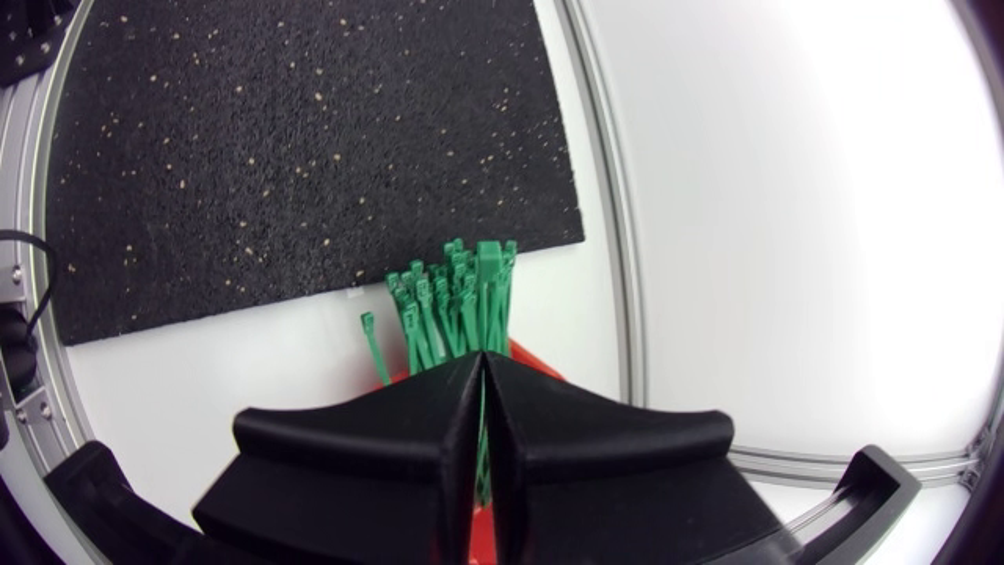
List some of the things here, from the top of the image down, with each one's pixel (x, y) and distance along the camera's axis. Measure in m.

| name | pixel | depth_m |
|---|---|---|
| green zip tie | [510, 256] | 0.283 |
| green zip tie | [367, 320] | 0.225 |
| green zip tie | [411, 328] | 0.229 |

